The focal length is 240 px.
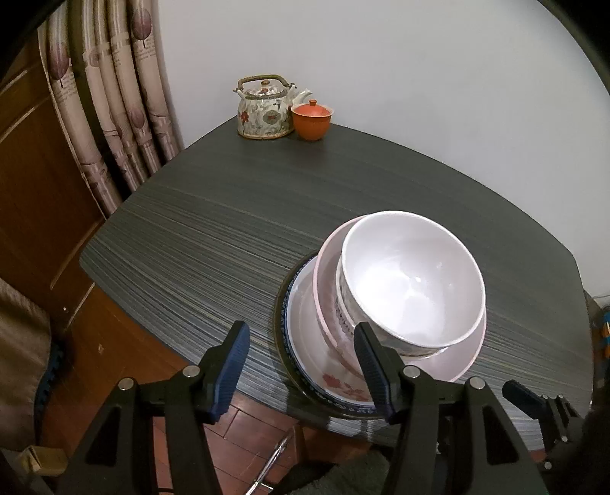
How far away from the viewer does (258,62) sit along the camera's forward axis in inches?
17.41

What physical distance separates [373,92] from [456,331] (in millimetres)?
521

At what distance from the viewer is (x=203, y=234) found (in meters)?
0.300

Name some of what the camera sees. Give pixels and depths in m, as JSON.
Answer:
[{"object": "flowered teapot", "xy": [265, 109], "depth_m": 0.396}, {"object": "white flowered plate", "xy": [313, 343], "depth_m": 0.192}, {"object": "white bowl", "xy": [412, 278], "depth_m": 0.189}, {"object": "pink plate", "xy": [458, 362], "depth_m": 0.136}, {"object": "dark table", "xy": [236, 213], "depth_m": 0.323}, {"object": "orange lidded cup", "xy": [312, 120], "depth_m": 0.399}]

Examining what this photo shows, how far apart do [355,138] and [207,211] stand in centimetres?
37.1

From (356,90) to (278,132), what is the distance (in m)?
0.216

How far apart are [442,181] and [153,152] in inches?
36.83

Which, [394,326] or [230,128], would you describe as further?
[230,128]

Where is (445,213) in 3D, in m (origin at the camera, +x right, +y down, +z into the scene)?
(0.253, -0.084, 0.356)

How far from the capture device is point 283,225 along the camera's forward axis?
31.4 cm

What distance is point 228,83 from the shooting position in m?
0.517

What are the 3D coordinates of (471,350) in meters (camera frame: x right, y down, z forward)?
(0.128, 0.068, 0.134)

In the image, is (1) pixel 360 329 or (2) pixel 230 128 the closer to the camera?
(1) pixel 360 329

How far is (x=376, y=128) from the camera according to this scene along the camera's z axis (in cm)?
48.4

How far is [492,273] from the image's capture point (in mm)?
290

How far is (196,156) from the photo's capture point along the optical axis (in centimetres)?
41.2

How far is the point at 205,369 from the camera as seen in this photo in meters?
0.074

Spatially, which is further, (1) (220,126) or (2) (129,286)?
(1) (220,126)
